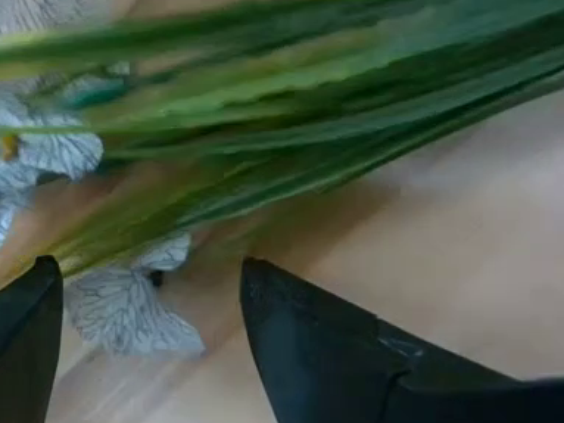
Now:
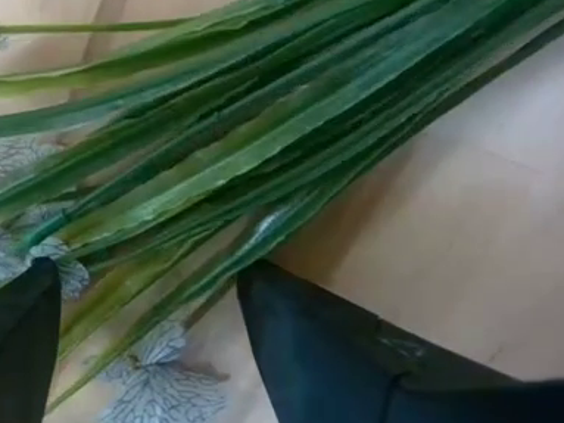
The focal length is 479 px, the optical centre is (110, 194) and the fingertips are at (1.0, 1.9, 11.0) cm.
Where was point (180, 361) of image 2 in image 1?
[170, 281]
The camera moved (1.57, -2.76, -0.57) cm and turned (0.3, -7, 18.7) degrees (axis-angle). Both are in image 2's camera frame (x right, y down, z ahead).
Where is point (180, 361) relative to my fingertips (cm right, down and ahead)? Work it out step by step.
Match in image 1: (170, 281)
Lens distortion: small
Without the rotation = (170, 281) rotated by (-0.3, 7, -18.7) degrees = (256, 252)
Shift in y = 252 − 361 = -109 px
Pixels from centre = 252 − 194 = 58 px
Depth = (focal length × move down − pixels from centre × move ahead) / shift = (479 × (-2.76) − 58 × (-0.57)) / (-109) = (-1322.04 − (-33.06)) / (-109) = -1288.98 / (-109) = 11.8 cm
Right of the camera = (x − centre x) × depth / focal length = (180 − 110) × 11.8 / 479 = 1.7 cm
Down from the camera = (y − centre y) × depth / focal length = (361 − 194) × 11.8 / 479 = 4.1 cm
From the fingertips = (right, down, depth) − fingertips = (1.7, 4.1, 11.8) − (1.0, 1.9, 11.0) = (0.7, 2.2, 0.8) cm
If I closed now, would that point be between the fingertips? no
